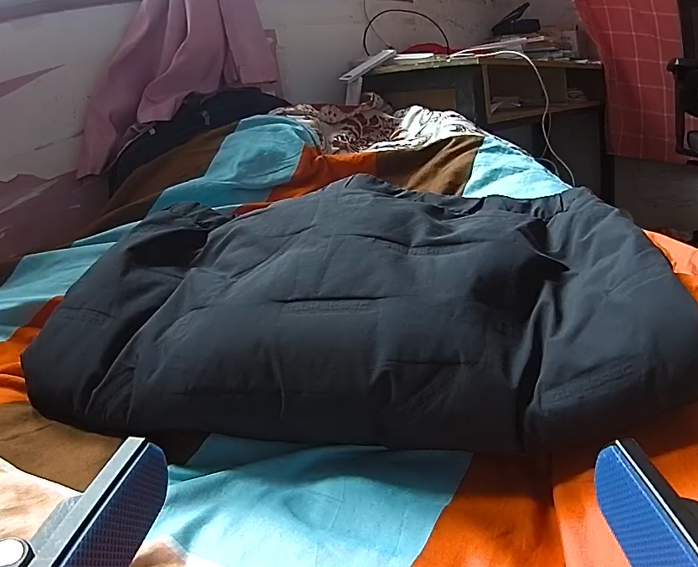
Of the spot at pixel (87, 516) and the small worktop at pixel (499, 78), the one nearer the lens is the spot at pixel (87, 516).
Of the spot at pixel (499, 144) and the spot at pixel (656, 487), the one nearer the lens is the spot at pixel (656, 487).
Of the spot at pixel (512, 102) and the spot at pixel (251, 479), the one nearer the lens is the spot at pixel (251, 479).
The spot at pixel (429, 274) is at a depth of 338 mm.
The spot at pixel (343, 465) sits 333 mm from the camera.
